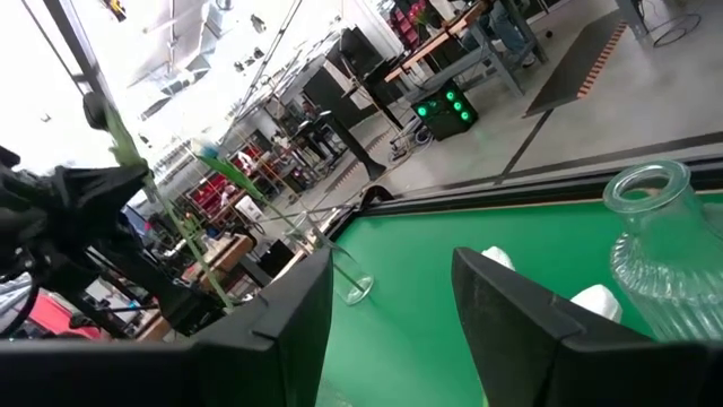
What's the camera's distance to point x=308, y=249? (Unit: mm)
Estimated at 509 mm.

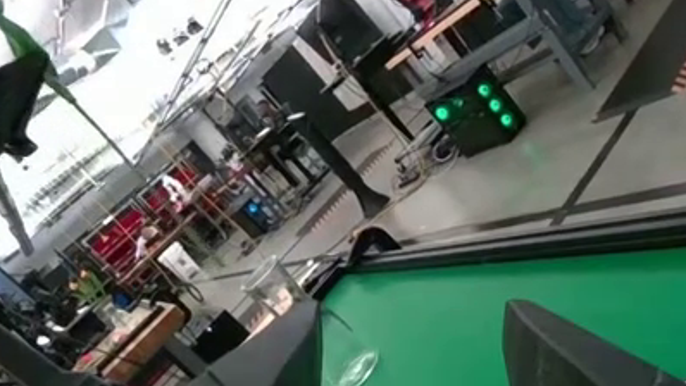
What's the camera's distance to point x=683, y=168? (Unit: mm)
Estimated at 2029 mm.

